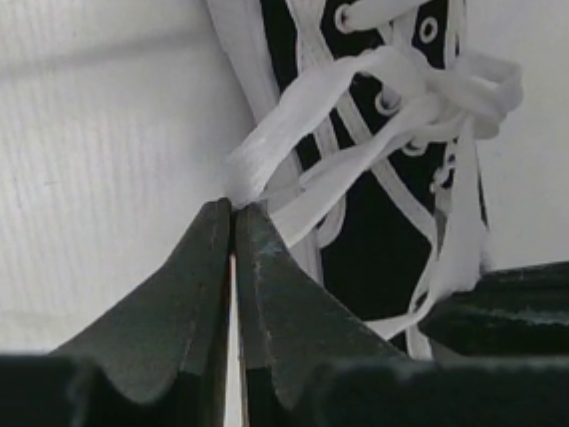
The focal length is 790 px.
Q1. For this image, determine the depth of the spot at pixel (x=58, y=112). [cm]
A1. It's roughly 24.7 centimetres from the lens.

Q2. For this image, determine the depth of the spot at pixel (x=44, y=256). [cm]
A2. It's roughly 26.5 centimetres from the lens.

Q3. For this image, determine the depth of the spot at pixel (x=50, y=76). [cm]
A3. It's roughly 24.1 centimetres from the lens.

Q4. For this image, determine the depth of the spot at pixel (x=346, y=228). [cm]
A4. It's roughly 24.9 centimetres from the lens.

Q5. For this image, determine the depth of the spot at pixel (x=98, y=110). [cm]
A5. It's roughly 25.5 centimetres from the lens.

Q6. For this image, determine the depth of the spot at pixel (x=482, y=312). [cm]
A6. It's roughly 20.3 centimetres from the lens.

